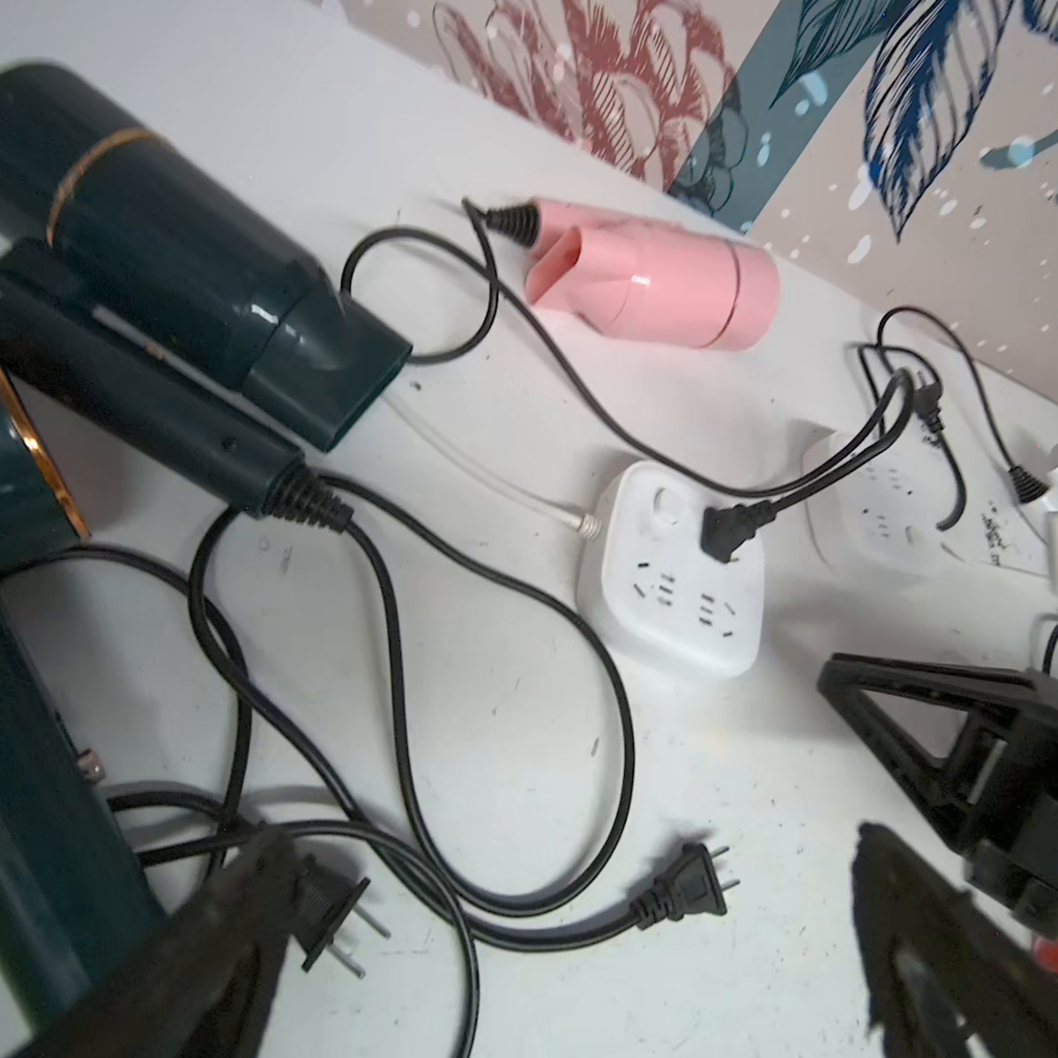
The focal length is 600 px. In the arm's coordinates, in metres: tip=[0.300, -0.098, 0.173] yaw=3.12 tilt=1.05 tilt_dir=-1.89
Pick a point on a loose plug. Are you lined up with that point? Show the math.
Loose plug: pixel (329, 908)
Where the gripper would land if lowered straight down: (371, 863)
Gap right in the image ≈ -0.014 m
Gap up in the image ≈ -0.013 m
Image right, in the arm's axes = (cos(yaw), sin(yaw)) = (cos(3.12), sin(3.12)) = (-1.000, 0.022)
Image up, in the arm's axes = (-sin(yaw), cos(yaw)) = (-0.022, -1.000)
Move = gap right * image right + gap up * image up = -0.014 * (-1.000, 0.022) + (-0.013) * (-0.022, -1.000) = (0.014, 0.013) m
Target = tip + move = (0.300, -0.098) + (0.014, 0.013) = (0.314, -0.085) m
Distance to move = sqrt(0.014^2 + 0.013^2) = 0.019 m
Lined up (within 0.02 m)? 0.019 < 0.02, so yes
